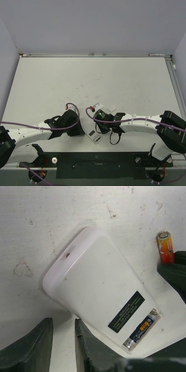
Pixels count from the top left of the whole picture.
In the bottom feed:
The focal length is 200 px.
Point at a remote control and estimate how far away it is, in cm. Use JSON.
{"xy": [97, 285], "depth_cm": 13.5}
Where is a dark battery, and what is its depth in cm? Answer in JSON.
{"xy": [141, 329], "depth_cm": 18.7}
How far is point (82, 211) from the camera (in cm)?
12.6
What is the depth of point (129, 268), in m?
0.143
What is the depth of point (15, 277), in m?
0.124
